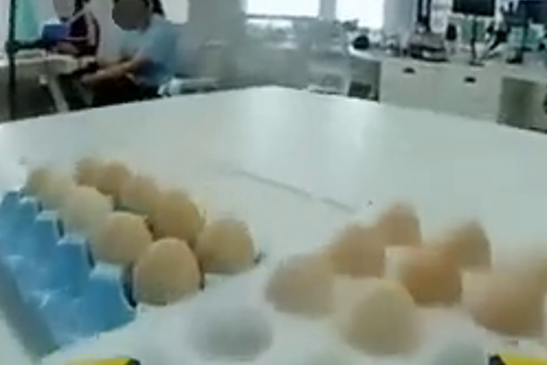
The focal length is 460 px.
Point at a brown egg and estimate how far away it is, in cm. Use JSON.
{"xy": [354, 251], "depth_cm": 27.5}
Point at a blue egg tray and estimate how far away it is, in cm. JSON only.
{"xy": [67, 295], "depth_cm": 22.5}
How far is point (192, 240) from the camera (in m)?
0.300
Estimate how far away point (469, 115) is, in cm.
261.4
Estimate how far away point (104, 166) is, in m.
0.394
